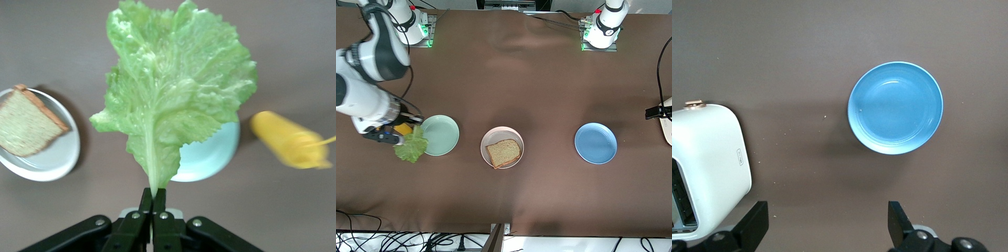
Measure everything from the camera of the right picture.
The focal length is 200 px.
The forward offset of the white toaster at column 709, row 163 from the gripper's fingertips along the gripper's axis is 7.3 inches.
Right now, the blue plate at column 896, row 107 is 12.8 inches from the gripper tips.
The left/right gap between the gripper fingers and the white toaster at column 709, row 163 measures 8.6 inches to the left.
